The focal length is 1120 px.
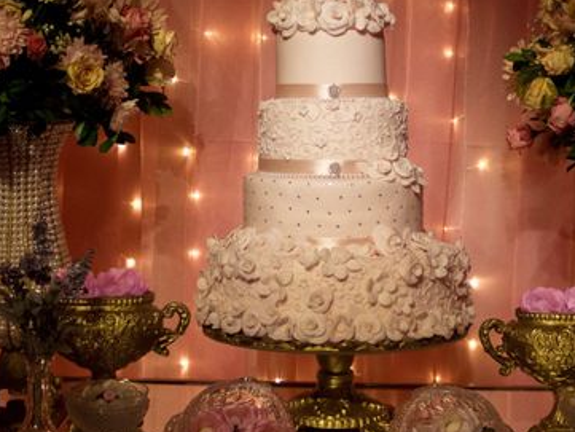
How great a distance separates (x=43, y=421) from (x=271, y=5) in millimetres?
1181

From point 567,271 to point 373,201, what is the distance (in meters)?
0.80

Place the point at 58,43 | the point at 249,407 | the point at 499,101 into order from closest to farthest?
the point at 249,407 < the point at 58,43 < the point at 499,101

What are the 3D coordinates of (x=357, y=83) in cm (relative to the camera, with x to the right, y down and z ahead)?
(13, -24, 202)

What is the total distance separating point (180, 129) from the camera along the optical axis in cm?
256

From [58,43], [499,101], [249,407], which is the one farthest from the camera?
[499,101]

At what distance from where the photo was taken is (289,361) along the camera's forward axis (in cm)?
258

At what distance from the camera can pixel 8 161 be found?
2.13m

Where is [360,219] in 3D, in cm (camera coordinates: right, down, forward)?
(13, 1, 198)

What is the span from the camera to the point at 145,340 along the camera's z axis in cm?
203

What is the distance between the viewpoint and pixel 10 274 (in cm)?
163

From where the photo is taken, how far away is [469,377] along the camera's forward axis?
258cm

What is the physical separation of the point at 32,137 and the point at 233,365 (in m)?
0.78

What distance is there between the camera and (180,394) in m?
2.07

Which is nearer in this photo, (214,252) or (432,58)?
(214,252)

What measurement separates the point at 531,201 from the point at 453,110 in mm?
276

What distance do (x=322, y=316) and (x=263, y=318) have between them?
0.10m

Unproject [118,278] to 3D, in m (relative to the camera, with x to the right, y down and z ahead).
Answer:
(-0.31, 0.11, 2.07)

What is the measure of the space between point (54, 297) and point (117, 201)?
0.97 metres

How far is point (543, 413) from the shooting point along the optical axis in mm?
1984

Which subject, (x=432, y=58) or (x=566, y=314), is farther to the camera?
(x=432, y=58)

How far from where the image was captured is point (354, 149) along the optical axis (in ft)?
6.57

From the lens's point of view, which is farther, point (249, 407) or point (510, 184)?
point (510, 184)
